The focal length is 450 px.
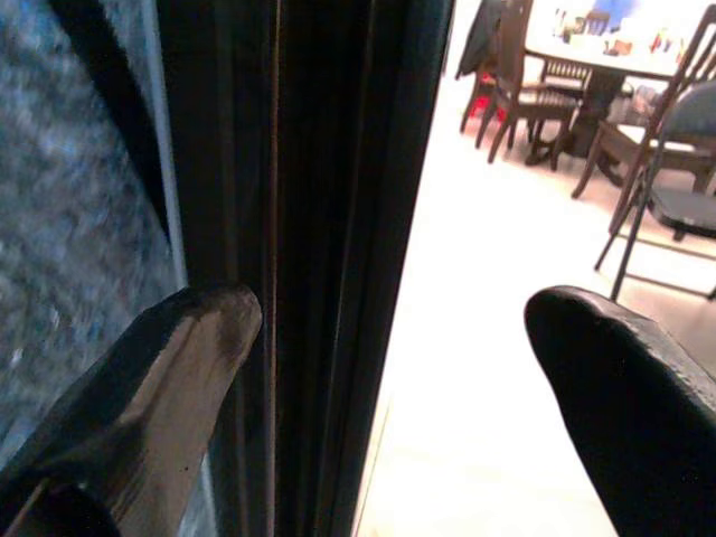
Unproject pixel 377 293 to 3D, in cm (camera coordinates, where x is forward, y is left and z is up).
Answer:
(13.3, -0.5, -0.8)

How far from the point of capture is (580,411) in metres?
0.083

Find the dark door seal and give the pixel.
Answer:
(314, 224)

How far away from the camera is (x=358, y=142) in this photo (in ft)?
0.350

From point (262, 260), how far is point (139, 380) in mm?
61

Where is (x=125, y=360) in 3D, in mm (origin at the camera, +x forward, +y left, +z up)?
(64, 34, -13)

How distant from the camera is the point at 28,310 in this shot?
0.360 ft

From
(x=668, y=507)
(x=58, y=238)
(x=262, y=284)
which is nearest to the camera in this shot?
(x=668, y=507)

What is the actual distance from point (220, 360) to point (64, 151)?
2.19 inches

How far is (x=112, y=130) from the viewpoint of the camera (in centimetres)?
9.5

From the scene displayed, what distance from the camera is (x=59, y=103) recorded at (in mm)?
89

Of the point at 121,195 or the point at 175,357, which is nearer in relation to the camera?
the point at 175,357

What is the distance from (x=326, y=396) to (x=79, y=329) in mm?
80

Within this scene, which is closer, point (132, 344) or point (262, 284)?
point (132, 344)

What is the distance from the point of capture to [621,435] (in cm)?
7.1

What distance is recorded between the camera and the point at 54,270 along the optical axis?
106 millimetres

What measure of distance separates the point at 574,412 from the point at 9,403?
0.453 ft

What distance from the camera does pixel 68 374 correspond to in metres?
0.122
